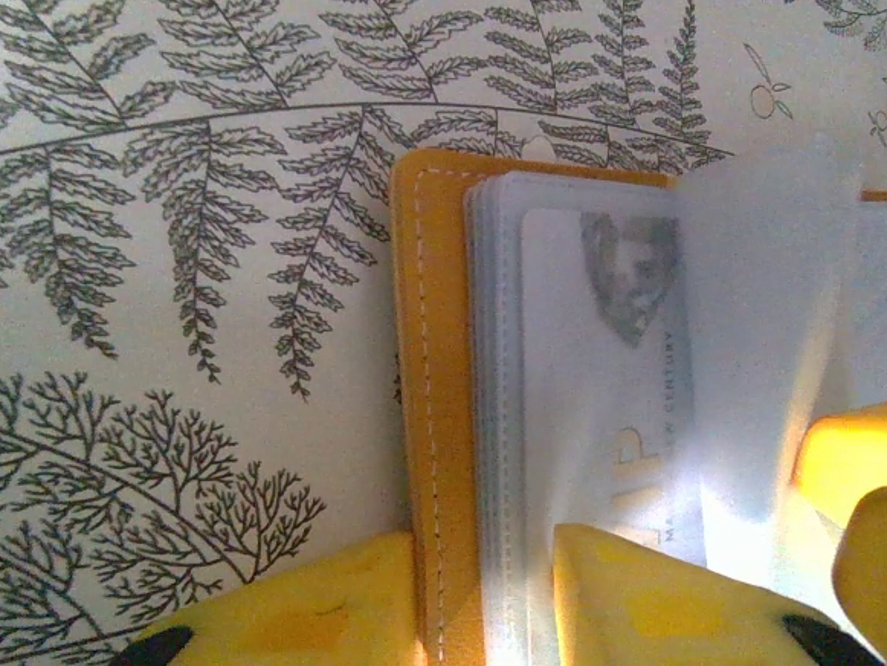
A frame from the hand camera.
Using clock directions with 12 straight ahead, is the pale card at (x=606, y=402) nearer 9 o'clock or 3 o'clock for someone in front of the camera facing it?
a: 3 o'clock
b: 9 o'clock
b
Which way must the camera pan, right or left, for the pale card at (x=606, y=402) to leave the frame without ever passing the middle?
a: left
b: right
a
